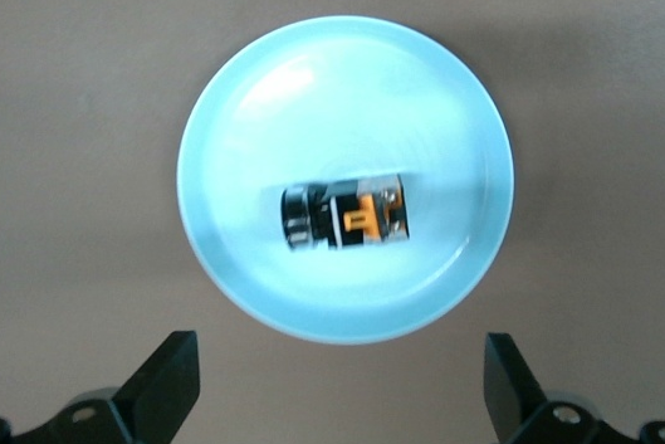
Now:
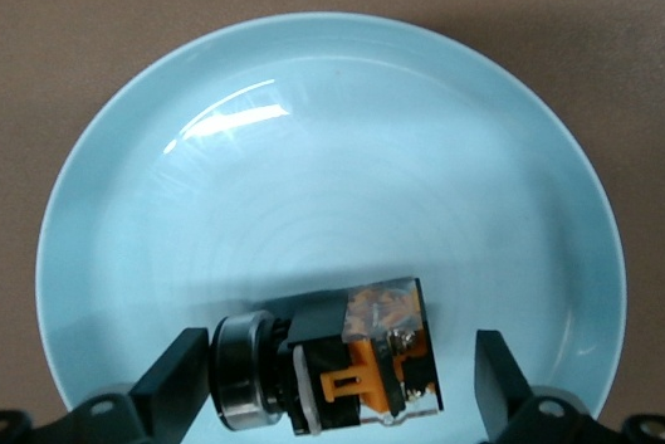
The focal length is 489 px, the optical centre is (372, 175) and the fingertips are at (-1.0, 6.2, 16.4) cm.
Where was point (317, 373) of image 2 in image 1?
[342, 214]
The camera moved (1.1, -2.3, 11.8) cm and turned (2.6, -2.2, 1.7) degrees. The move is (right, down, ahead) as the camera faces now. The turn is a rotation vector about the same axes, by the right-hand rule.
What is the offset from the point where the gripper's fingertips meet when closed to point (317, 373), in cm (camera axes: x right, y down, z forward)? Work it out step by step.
In image 1: (342, 214)
Lens distortion: small
Corrected for the turn = (342, 214) rotated by (-2.6, 2.2, -1.7) degrees = (362, 237)
Disparity in y = 237 − 373 = -136 px
Pixels from centre = 237 − 175 = 62 px
Depth = (focal length × move down − pixels from centre × move ahead) ÷ disparity = (489 × (-2.3) − 62 × 11.8) ÷ (-136) = (-1124.7 − 731.6) ÷ (-136) = -1856.3 ÷ (-136) = 13.6 cm
Right of the camera = (x − centre x) × depth ÷ focal length = (317 − 372) × 13.6 ÷ 489 = -1.5 cm
Down from the camera = (y − centre y) × depth ÷ focal length = (373 − 175) × 13.6 ÷ 489 = 5.5 cm
Offset = (right, down, depth) − fingertips = (-1.5, 5.5, 13.6) − (-1.0, 6.2, 16.4) = (-0.5, -0.7, -2.8) cm
Between the fingers? maybe
